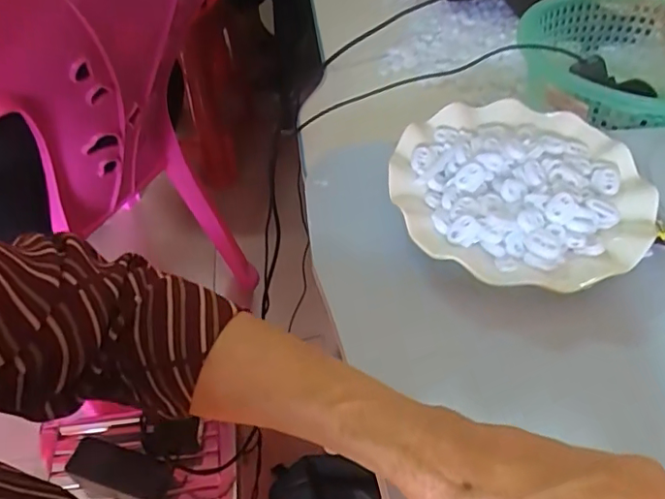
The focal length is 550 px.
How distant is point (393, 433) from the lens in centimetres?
23.6

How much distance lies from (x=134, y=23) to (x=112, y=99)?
0.10 meters

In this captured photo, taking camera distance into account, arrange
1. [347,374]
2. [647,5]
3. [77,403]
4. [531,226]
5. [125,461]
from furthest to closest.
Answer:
[125,461], [647,5], [531,226], [77,403], [347,374]

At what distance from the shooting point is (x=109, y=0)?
1.809 feet

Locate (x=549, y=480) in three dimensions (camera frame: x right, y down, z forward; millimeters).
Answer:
(81, 87, 208)

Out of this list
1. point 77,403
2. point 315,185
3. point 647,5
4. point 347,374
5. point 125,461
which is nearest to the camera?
point 347,374

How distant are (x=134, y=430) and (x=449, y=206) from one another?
67.9cm

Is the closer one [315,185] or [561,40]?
[315,185]

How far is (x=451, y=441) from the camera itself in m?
0.23

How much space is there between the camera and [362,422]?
0.794 ft

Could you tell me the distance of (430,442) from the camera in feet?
0.76

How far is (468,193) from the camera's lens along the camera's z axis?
1.271 ft

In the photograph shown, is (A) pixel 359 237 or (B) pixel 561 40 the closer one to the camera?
(A) pixel 359 237

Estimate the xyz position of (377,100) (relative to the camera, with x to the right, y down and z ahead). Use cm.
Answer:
(4.5, -15.0, 55.8)

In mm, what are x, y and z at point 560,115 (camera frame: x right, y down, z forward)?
(181, -106, 441)

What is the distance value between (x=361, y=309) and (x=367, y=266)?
0.03 m

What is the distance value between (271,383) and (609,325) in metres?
0.21

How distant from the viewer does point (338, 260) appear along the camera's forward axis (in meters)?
0.39

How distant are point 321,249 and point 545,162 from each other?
17.2cm

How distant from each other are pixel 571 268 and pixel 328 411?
19.3 cm

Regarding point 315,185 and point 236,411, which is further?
point 315,185

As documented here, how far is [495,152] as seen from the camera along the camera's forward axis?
1.313 ft

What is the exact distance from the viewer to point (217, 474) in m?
0.78
